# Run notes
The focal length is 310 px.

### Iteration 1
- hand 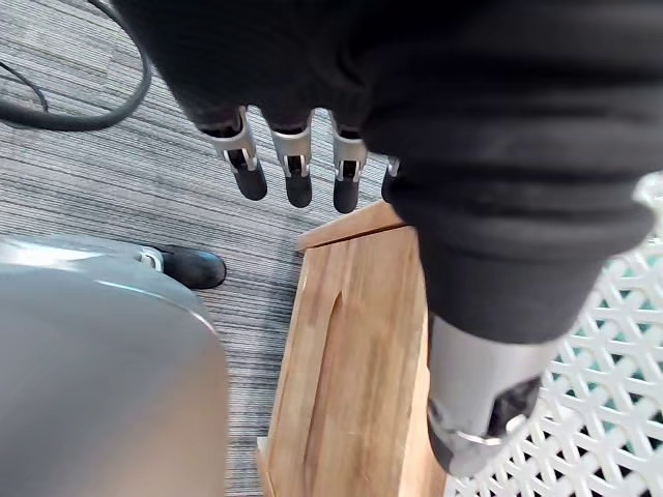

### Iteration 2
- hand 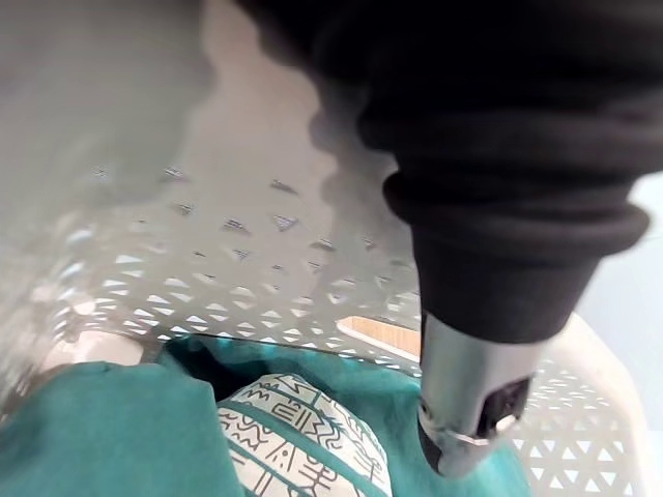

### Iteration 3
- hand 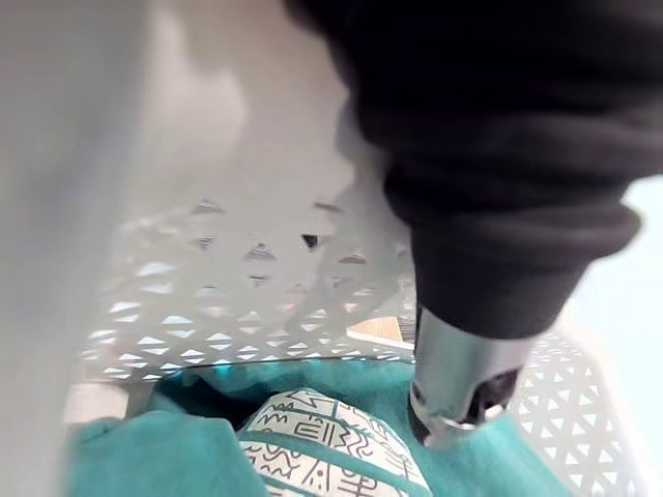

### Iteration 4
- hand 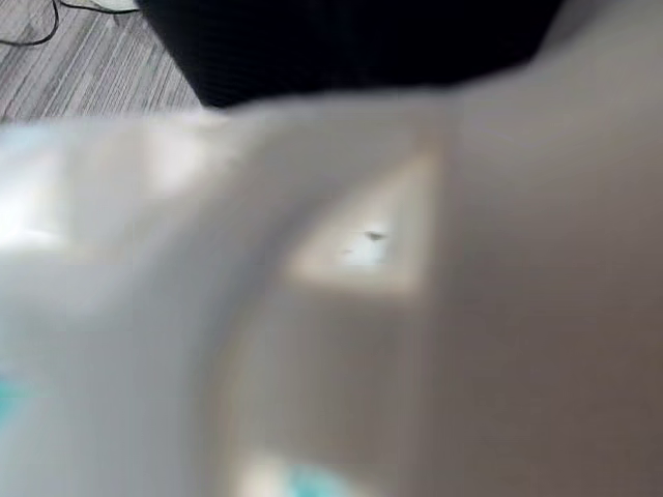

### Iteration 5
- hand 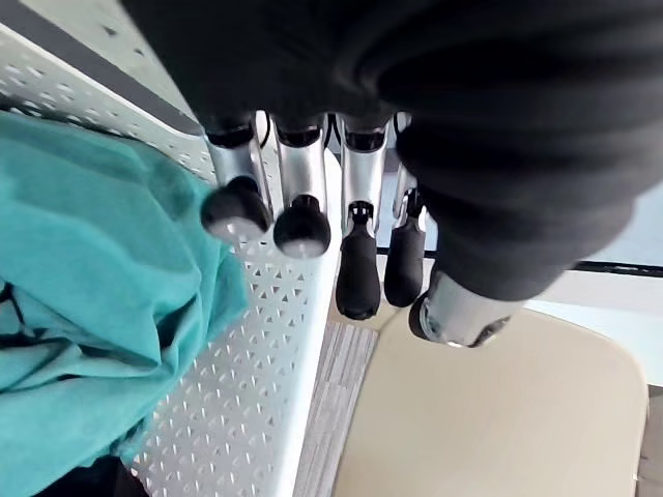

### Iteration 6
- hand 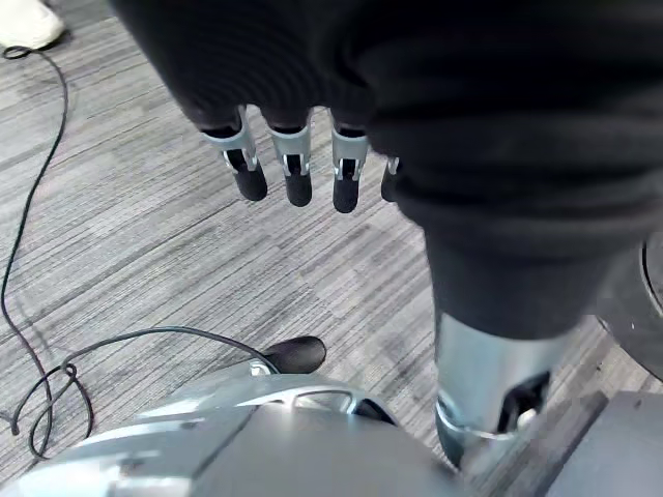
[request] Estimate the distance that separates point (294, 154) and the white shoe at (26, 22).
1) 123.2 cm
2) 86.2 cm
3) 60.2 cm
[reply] 2
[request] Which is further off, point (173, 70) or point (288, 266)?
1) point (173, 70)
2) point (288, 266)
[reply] 2
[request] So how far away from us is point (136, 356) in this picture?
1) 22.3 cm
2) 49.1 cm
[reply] 2
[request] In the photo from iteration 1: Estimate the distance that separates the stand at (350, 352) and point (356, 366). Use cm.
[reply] 2.2 cm
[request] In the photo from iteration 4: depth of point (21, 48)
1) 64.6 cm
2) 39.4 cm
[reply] 1
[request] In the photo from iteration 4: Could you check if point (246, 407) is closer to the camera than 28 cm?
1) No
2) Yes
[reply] 2
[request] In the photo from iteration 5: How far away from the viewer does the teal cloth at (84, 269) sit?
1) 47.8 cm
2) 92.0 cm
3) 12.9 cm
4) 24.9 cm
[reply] 3
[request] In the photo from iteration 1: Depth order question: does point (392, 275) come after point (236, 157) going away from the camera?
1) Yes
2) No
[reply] 1
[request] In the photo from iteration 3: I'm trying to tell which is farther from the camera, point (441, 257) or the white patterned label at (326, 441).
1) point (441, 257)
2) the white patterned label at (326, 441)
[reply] 2
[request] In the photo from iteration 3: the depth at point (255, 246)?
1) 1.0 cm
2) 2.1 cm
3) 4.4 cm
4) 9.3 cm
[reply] 4
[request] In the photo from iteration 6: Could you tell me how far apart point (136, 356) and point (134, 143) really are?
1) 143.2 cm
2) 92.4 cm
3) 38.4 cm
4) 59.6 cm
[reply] 3
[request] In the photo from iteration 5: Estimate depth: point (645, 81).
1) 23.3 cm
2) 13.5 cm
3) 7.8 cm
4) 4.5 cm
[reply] 4
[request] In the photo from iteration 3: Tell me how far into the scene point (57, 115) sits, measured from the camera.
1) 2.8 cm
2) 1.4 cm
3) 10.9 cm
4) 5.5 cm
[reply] 4
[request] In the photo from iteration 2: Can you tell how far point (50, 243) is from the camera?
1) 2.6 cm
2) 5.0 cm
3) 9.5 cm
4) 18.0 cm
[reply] 3
